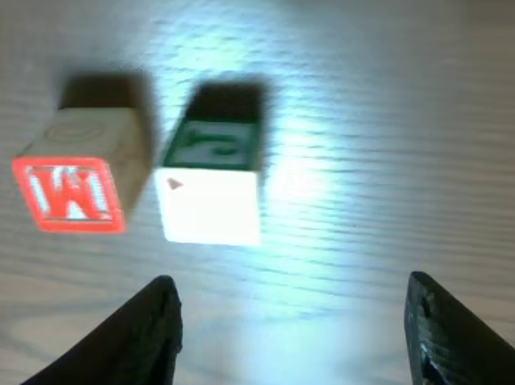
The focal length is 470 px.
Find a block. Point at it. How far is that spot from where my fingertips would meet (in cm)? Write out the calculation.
Where the fingertips would meet: at (282, 314), depth ~ 9.5 cm
Block: at (81, 167), depth ~ 13.8 cm
Ahead = object depth - fingertip depth = 13.8 - 9.5 = 4.3 cm
Right of the fingertips ~ -6.0 cm
Down from the fingertips ~ -2.8 cm
Total distance = sqrt(ahead**2 + right**2 + down**2) = sqrt(4.3**2 + (-6.0)**2 + (-2.8)**2) = 7.9 cm
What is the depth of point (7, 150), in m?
0.17
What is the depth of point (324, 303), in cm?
21.2
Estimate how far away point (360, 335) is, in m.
0.22
